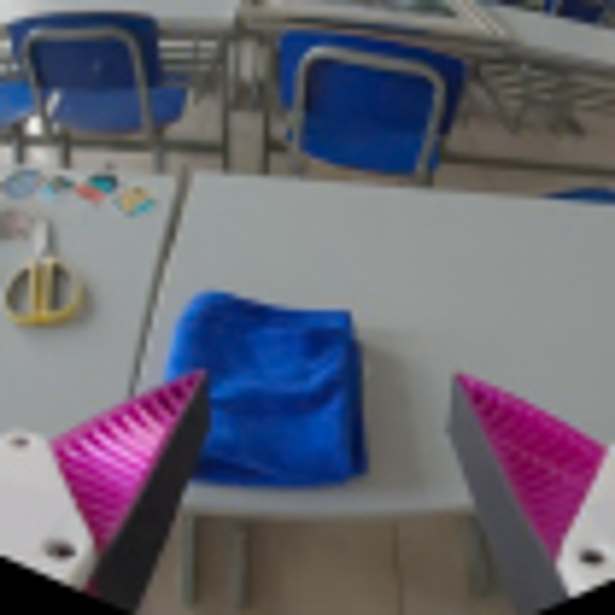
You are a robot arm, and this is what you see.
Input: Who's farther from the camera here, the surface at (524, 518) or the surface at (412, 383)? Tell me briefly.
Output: The farther one is the surface at (412, 383).
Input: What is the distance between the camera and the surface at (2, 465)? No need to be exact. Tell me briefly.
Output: 4 inches.
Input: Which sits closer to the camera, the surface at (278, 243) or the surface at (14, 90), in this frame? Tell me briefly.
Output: the surface at (278, 243)
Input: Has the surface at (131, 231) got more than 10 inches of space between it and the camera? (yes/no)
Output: Yes.
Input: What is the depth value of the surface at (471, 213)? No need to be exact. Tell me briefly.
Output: It's about 23 inches away.
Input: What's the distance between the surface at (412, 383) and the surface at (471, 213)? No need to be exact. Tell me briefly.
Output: Just about 10 inches.
